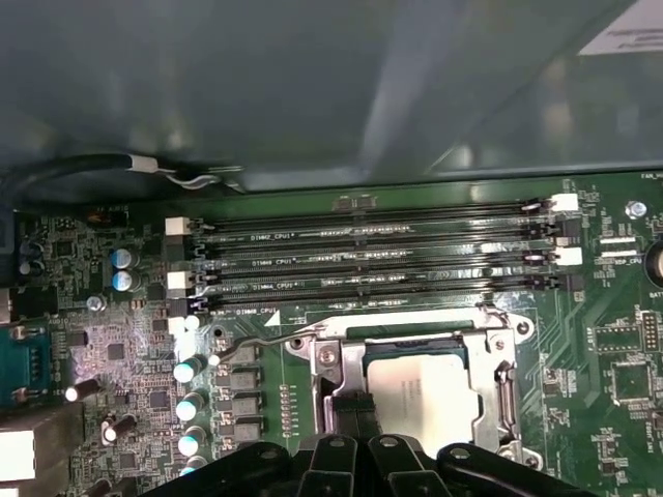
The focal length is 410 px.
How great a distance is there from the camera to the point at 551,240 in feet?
0.525

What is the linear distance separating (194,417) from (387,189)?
123 mm

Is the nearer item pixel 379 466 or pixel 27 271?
pixel 379 466

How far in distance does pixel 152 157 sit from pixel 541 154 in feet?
0.436

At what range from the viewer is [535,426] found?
17.0 centimetres

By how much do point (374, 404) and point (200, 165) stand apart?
10.7cm

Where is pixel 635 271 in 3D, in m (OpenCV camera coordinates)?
(0.130, 0.008, 0.172)

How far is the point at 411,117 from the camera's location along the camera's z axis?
10.2 cm

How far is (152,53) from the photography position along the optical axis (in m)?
0.069

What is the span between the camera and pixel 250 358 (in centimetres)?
16.3

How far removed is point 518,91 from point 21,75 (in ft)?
0.318

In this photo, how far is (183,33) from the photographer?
0.064 m

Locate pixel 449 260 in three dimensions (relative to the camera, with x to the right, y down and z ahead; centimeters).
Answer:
(4.9, 0.3, 16.9)

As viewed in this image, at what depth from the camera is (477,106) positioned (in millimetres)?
95

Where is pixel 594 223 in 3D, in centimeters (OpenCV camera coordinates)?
(11.2, -1.3, 17.2)

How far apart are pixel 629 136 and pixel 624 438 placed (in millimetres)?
126

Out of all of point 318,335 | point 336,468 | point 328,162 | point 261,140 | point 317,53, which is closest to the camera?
point 317,53

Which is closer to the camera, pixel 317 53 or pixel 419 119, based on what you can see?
pixel 317 53

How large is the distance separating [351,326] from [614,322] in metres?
0.111

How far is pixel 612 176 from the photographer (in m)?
0.173

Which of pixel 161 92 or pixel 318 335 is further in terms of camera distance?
pixel 318 335

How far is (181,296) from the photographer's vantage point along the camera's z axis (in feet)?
0.509

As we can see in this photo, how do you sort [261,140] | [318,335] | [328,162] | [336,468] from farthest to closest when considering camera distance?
[318,335]
[328,162]
[261,140]
[336,468]
